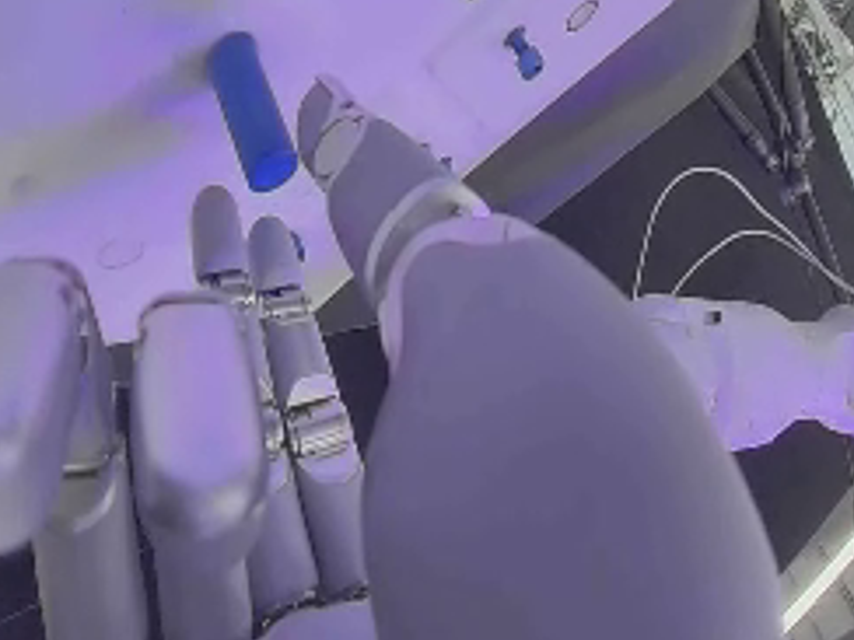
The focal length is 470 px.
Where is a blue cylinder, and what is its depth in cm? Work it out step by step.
Position in the image: (257, 127)
Opposite edges: (223, 39), (279, 186)
Apparent size = sqrt((279 - 223)**2 + (186 - 39)**2) = 157 px
True size ~ 4.5 cm
Distance = focal length * true size / apparent size = 470 * 4.5 / 157 = 13.5 cm
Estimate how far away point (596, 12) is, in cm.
24.5
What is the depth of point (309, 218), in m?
0.29
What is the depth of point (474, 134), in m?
0.31
